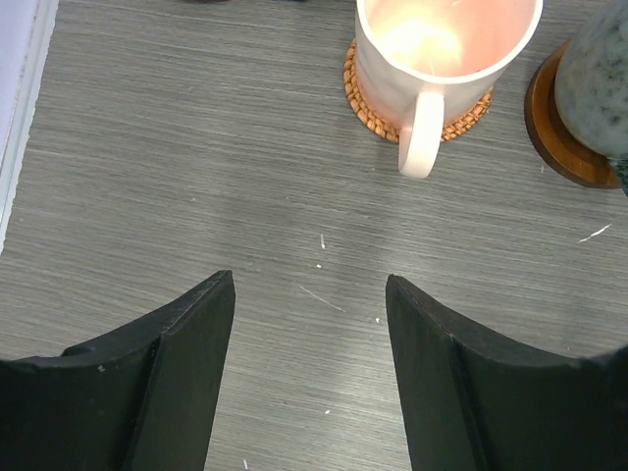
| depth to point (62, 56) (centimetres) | 30.2 |
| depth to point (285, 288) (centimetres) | 27.5 |
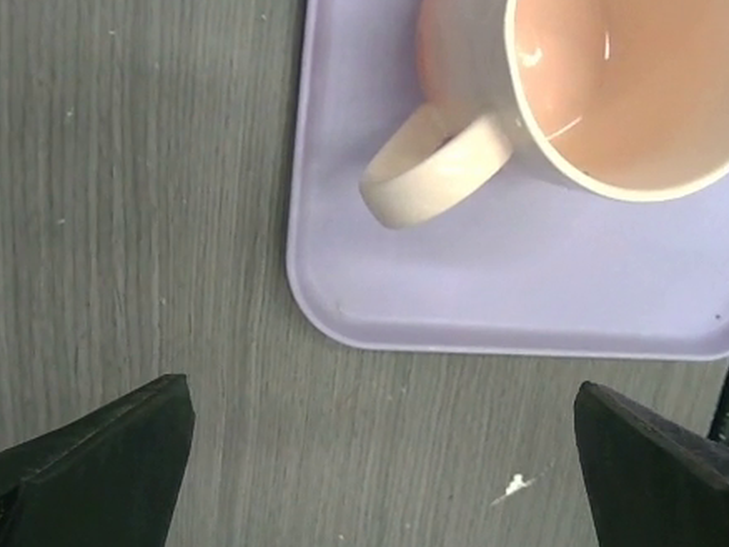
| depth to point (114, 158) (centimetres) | 22.4 |
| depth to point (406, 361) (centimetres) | 26.5 |
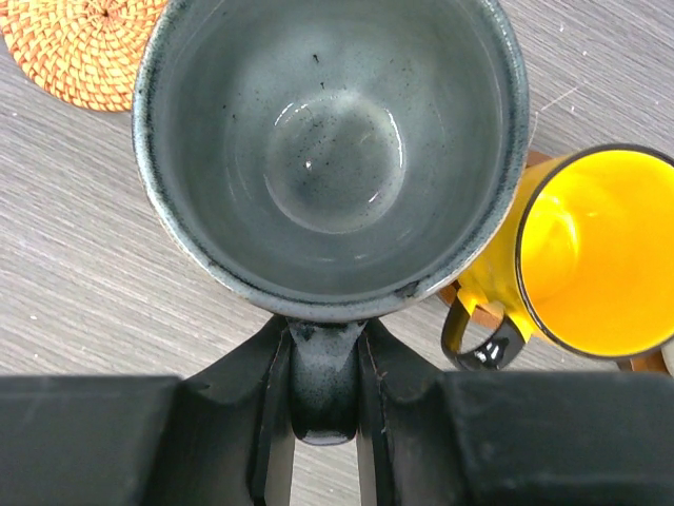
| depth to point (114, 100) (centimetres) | 22.9 |
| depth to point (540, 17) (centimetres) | 25.3 |
